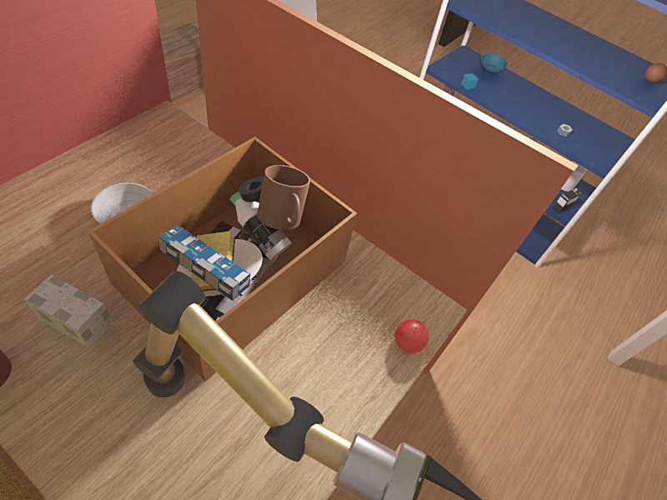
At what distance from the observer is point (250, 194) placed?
98.1 cm

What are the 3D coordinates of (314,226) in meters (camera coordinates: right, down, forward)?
(-0.043, -0.054, 1.091)

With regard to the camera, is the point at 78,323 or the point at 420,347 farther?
the point at 420,347

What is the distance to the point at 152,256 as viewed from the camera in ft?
3.390

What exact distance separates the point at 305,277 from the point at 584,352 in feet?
4.291

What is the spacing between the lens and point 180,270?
98.2cm

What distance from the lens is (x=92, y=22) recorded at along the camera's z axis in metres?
1.059

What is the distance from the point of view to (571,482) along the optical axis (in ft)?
4.864

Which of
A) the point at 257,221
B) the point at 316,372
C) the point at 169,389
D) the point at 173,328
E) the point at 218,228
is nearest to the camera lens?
the point at 173,328

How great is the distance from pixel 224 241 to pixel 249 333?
18.5 centimetres

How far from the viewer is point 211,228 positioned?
1.105m

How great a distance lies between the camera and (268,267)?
3.482 feet

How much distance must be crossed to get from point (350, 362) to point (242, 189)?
418mm

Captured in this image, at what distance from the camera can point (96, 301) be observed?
2.894 ft

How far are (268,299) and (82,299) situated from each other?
33.9 cm

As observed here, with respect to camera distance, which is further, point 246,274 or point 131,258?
point 131,258

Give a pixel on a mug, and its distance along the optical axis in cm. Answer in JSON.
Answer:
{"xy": [283, 197], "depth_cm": 91.5}

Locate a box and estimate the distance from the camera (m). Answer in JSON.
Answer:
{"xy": [69, 310], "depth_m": 0.865}

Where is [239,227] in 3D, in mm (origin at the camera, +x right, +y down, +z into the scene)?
(-218, -53, 1119)
